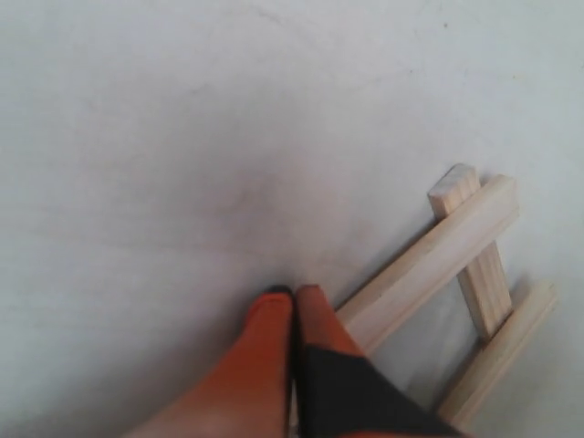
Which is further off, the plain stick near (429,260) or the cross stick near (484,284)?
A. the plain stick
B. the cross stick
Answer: B. the cross stick
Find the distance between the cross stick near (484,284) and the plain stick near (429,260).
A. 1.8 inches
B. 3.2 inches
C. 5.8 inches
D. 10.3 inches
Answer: A. 1.8 inches
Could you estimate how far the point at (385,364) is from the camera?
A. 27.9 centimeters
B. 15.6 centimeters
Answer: B. 15.6 centimeters
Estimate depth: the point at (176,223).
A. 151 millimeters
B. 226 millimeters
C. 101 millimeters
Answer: C. 101 millimeters
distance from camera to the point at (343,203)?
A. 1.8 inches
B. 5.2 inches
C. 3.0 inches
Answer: B. 5.2 inches
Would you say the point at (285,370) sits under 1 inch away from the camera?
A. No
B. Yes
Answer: A. No
